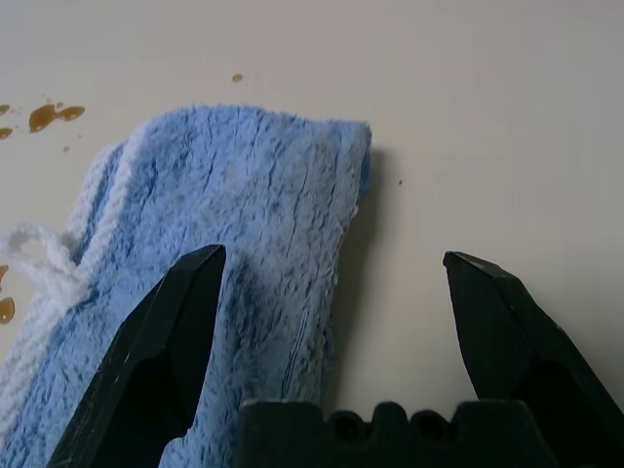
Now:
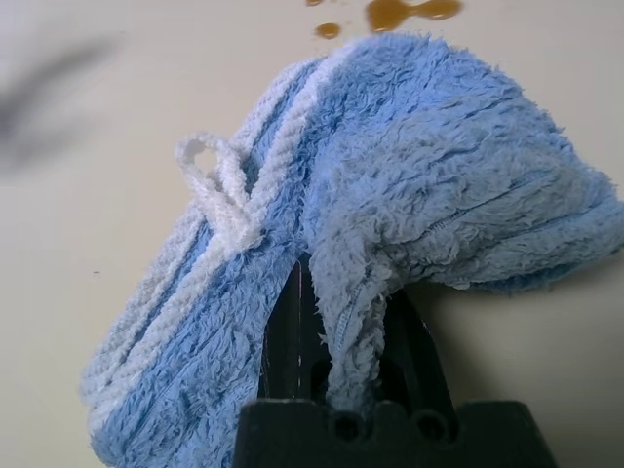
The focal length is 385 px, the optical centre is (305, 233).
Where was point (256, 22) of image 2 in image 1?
out of view
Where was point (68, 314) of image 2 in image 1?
out of view
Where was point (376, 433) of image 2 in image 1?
on the gripper
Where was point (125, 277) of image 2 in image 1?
out of view
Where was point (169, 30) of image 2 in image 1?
out of view
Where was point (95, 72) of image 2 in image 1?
out of view
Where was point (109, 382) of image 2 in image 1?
out of view
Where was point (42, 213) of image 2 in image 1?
out of view
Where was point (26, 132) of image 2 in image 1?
out of view
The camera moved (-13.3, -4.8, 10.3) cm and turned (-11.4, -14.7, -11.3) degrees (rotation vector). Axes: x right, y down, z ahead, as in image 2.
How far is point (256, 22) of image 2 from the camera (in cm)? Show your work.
In image 1: out of view, so can't triangulate
Estimated depth ≈ 21.2 cm
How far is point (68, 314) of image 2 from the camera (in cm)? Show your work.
In image 1: out of view, so can't triangulate
Estimated depth ≈ 17.8 cm
